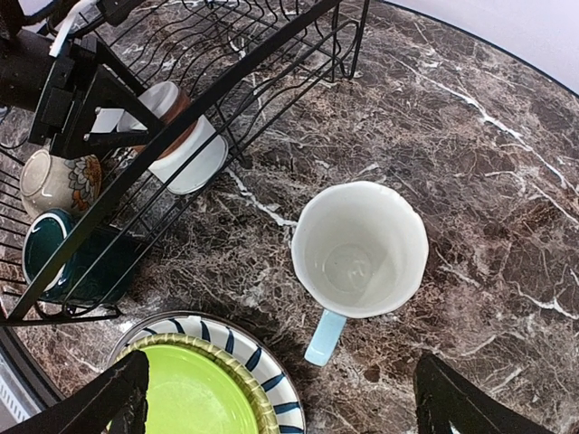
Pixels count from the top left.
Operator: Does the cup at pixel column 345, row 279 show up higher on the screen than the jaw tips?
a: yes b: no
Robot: a
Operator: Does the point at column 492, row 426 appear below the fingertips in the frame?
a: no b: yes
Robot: b
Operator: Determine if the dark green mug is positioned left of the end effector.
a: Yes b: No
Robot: a
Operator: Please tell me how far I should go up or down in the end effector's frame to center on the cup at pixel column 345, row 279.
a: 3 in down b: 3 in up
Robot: a
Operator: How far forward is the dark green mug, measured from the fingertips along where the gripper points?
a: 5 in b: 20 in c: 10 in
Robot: a
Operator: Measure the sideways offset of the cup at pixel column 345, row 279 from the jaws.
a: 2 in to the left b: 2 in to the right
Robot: b
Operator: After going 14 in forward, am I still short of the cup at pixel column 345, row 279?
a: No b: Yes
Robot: a
